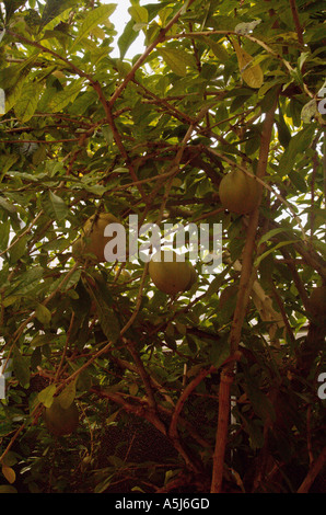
Query: Camera distance of the green leaf near (x=297, y=148)? Use centimetres.
Result: 125cm.
Query: How far does the large green leaf near (x=93, y=21) lie from the point of view of this shot? Use centimetres.
Result: 119cm.
Query: Range to the round fruit on branch near (x=171, y=273)? Use centimetres.
Result: 142cm.
Query: Checking: how far is the round fruit on branch near (x=171, y=273) from the small green fruit near (x=94, y=237)? Use centimetres.
Result: 18cm.
Query: In this picture, how far from the camera is the spot at (x=62, y=420)? Use centimetres.
Result: 145cm.
Query: How far off is the small green fruit near (x=94, y=237) from whoever took this picture? Use centimetres.
Result: 136cm.
Query: Any idea how far the green leaf near (x=297, y=148) is from the large green leaf near (x=93, y=21)? Use centimetres.
Result: 43cm.
Query: I'm checking: the spot at (x=260, y=404) further than 200cm from the camera?
Result: No.
